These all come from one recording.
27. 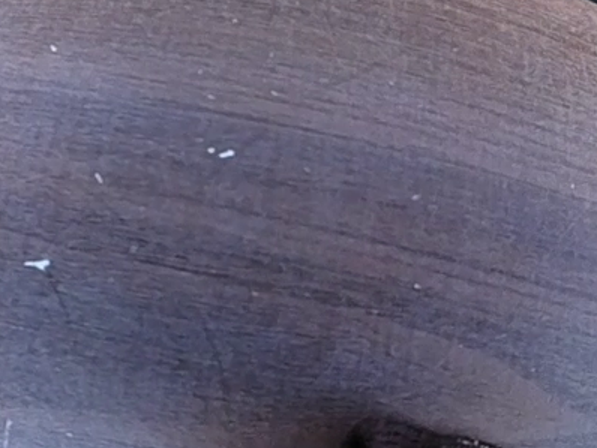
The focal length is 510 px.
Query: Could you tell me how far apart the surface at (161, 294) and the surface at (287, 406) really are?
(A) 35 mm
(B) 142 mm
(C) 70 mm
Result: A
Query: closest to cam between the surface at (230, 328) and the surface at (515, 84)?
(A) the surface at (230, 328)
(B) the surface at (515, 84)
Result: A
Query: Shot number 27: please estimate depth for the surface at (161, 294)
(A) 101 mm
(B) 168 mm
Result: A
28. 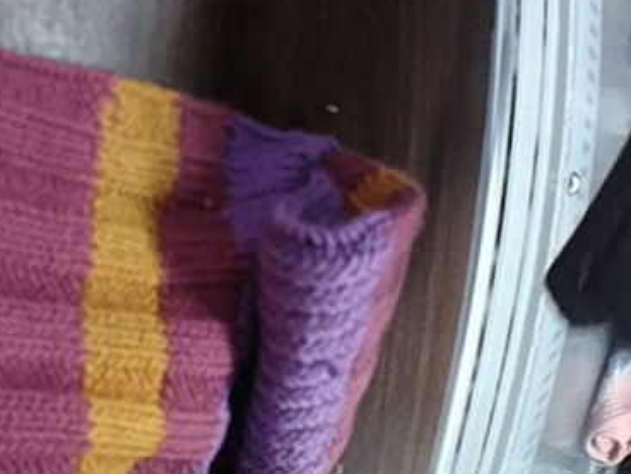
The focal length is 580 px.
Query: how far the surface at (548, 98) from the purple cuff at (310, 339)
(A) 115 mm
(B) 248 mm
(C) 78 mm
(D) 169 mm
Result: D
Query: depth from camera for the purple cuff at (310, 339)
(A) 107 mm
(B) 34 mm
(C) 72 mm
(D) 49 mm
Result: C
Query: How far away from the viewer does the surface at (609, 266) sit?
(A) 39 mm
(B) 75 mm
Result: B
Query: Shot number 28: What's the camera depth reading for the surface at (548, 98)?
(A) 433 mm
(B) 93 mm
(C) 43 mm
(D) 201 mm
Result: D
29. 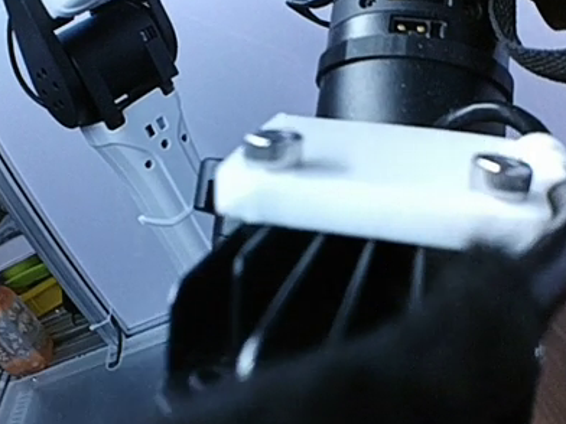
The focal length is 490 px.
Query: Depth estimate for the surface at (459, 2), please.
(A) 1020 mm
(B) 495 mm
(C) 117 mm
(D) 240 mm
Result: C
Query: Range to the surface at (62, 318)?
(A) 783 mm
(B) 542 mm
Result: A
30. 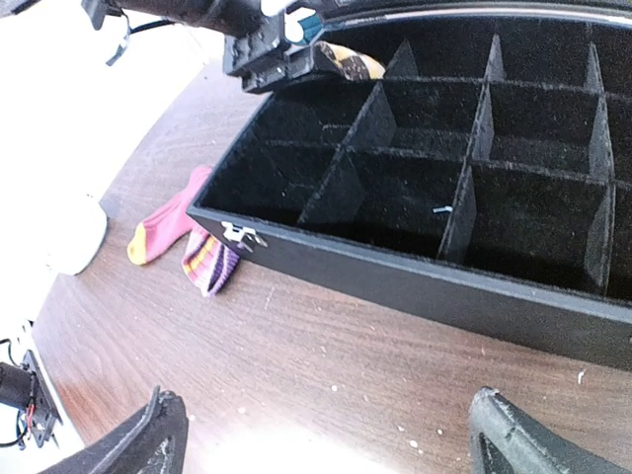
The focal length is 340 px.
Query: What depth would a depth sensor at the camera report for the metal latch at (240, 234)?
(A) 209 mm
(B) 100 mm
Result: A
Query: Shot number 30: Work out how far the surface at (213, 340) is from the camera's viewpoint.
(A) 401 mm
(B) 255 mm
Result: B
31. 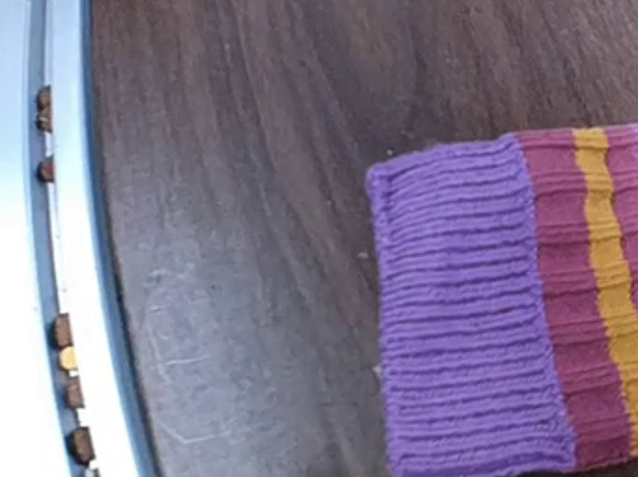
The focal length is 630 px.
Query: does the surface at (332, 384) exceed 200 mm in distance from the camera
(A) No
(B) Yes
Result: A
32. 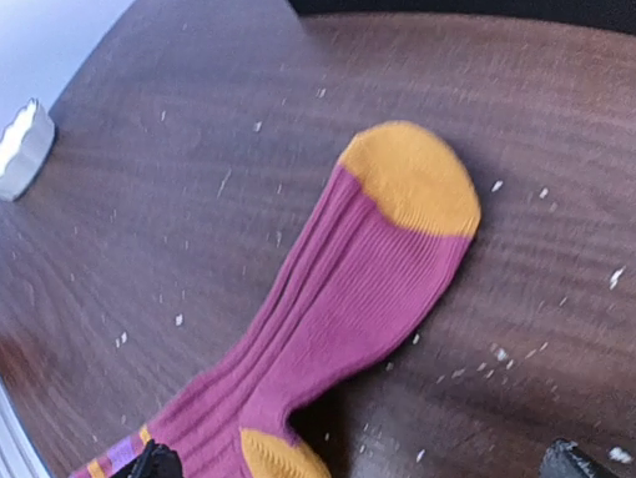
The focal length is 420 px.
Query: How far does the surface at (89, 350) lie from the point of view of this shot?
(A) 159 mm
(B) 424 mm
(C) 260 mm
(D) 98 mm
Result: C
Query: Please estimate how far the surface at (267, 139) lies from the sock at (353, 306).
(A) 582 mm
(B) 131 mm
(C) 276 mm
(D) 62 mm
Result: B
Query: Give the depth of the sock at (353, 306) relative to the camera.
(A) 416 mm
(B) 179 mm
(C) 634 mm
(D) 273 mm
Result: B
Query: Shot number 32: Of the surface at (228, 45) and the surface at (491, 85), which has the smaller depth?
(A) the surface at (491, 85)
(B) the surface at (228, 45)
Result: A
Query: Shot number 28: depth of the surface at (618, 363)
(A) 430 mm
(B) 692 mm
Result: A
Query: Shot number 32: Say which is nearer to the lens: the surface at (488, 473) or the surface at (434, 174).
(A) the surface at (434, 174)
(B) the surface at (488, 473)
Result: B
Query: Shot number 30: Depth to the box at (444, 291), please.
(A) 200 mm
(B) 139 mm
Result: B
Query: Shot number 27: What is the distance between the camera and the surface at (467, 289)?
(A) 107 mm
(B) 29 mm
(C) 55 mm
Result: A
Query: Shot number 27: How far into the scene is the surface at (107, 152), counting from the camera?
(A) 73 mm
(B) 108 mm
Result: B
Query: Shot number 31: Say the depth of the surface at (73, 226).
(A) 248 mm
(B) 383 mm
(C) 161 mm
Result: C
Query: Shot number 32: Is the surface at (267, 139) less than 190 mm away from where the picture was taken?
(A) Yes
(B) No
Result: B
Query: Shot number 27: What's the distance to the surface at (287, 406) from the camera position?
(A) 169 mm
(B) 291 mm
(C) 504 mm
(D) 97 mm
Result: D
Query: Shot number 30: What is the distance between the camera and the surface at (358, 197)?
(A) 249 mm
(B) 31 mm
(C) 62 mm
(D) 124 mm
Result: A
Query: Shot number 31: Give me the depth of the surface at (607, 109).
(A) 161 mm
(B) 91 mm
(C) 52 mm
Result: A
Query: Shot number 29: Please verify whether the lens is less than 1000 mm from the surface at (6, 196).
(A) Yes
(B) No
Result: A
